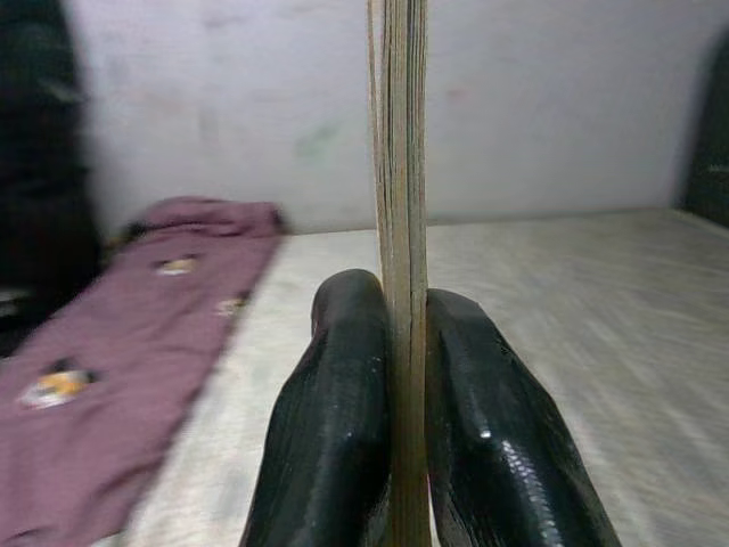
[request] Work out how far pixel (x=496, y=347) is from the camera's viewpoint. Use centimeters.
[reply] 7.1 cm
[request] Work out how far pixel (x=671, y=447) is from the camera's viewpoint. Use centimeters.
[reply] 61.5 cm
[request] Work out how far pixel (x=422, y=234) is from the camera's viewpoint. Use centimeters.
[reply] 8.6 cm
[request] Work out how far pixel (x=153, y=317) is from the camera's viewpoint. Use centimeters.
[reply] 98.8 cm
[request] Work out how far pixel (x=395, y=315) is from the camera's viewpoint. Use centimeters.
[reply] 8.5 cm
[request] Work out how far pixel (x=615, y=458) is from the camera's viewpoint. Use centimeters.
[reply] 60.4 cm
